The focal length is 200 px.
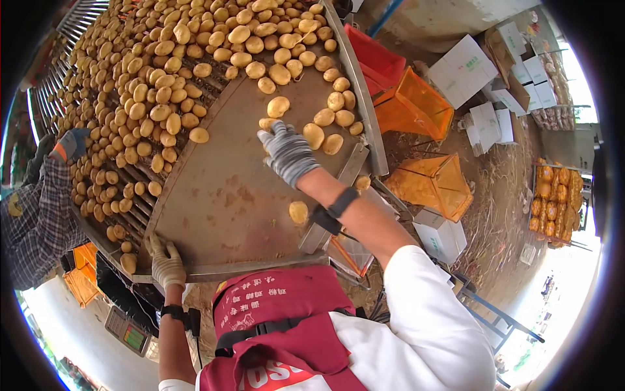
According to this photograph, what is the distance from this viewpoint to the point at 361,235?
32.7 cm

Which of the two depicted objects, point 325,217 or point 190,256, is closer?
point 325,217

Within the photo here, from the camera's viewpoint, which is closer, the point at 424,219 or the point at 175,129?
the point at 175,129

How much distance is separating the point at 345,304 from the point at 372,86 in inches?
28.93

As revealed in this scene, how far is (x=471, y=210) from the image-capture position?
132.6 cm

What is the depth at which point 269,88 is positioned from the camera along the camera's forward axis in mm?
408

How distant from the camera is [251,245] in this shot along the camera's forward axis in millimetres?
476

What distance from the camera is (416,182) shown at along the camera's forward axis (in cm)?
101.2

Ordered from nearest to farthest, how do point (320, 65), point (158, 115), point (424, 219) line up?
point (158, 115) → point (320, 65) → point (424, 219)

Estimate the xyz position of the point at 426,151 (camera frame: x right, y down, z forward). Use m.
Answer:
(0.910, -0.314, 1.258)

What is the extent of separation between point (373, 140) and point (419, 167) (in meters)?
0.696

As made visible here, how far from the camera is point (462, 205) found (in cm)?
74.0

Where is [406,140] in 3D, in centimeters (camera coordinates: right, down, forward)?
(71.1, -37.0, 121.6)

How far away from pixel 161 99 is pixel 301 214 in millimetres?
430

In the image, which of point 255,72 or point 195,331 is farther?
point 255,72

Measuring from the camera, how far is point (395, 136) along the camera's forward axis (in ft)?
3.931

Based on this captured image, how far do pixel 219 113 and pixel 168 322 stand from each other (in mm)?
463

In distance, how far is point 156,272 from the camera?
35.4cm

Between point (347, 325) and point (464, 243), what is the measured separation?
4.624ft

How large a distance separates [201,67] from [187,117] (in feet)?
0.430

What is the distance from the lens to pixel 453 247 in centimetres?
106.9

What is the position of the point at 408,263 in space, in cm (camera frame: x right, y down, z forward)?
(15.7, 10.4, 25.6)

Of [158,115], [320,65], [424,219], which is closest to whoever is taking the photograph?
[158,115]
